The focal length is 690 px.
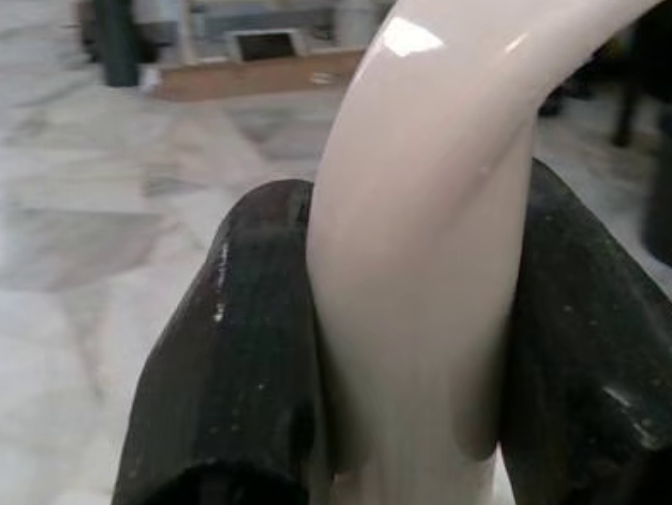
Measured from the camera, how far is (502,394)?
0.073 meters

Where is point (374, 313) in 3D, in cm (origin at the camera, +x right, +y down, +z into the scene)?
(0.3, 0.5, 6.5)

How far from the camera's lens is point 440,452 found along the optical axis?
76 mm

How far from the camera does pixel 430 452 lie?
0.246 ft

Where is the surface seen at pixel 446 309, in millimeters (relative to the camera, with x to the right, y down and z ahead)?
(10, 5, 64)

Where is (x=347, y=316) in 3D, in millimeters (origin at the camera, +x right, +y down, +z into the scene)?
(1, 6, 66)

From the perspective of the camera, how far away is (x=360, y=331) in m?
0.066

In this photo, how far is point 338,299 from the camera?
2.61 inches

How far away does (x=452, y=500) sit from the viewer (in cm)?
8.3

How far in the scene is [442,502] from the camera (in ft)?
0.270

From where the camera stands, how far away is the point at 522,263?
7.2 cm

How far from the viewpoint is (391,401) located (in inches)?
2.76
